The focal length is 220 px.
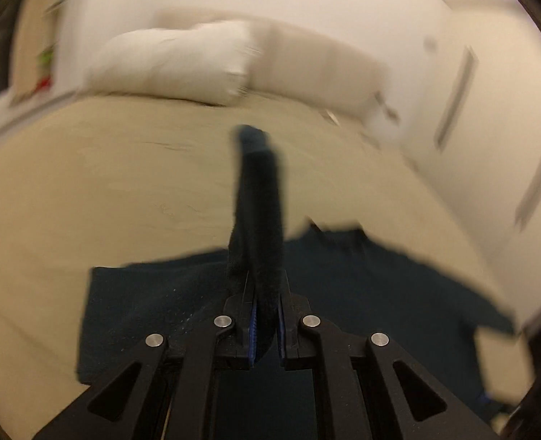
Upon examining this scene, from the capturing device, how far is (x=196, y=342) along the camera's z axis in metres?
0.064

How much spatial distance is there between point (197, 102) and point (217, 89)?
0.103 metres

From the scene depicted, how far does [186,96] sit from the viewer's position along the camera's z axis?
761 mm

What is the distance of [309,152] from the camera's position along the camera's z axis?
0.615 m

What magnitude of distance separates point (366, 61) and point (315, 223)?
1.705 m

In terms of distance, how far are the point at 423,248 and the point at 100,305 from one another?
565mm

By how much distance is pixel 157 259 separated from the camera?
22.5cm

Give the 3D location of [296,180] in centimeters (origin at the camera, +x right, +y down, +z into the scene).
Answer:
(5.5, -8.5, 46.3)

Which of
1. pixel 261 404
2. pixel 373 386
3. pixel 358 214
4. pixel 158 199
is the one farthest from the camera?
pixel 358 214

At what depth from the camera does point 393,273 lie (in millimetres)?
320

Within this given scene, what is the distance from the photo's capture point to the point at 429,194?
2.408ft

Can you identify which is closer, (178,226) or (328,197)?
(178,226)

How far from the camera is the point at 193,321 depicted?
182 mm

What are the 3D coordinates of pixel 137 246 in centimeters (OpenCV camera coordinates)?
(-15.8, 3.2, 22.8)

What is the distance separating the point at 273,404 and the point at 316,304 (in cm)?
12.8

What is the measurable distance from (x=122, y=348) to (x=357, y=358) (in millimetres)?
188

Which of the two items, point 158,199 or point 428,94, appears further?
point 428,94

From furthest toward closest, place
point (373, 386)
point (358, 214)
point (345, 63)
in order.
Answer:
point (345, 63)
point (358, 214)
point (373, 386)

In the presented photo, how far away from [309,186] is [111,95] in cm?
97.3

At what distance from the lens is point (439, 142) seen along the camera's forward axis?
4.547ft

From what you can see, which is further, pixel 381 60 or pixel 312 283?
pixel 381 60

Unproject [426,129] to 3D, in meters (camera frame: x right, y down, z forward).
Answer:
(1.409, -0.814, 1.507)

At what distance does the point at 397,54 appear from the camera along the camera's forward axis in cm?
131.3
